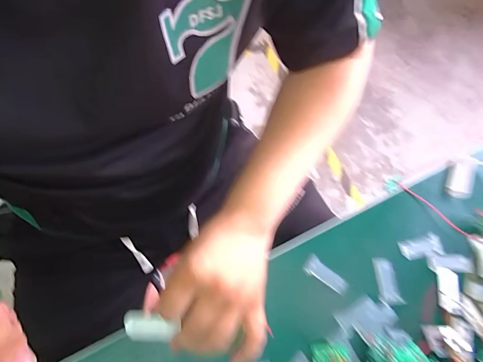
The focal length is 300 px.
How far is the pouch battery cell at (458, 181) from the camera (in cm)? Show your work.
Edges: (465, 157), (457, 198)
Actual size ≈ 5.5 cm
Apparent size = √((465 - 457)² + (198 - 157)²) = 42 px
Distance from the camera = focal length × actual size / apparent size = 300 × 5.5 / 42 = 39.3 cm
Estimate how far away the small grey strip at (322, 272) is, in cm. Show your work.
Edges: (306, 260), (345, 293)
Actual size ≈ 5.9 cm
Apparent size = √((345 - 306)² + (293 - 260)²) = 51 px
Distance from the camera = focal length × actual size / apparent size = 300 × 5.9 / 51 = 34.7 cm
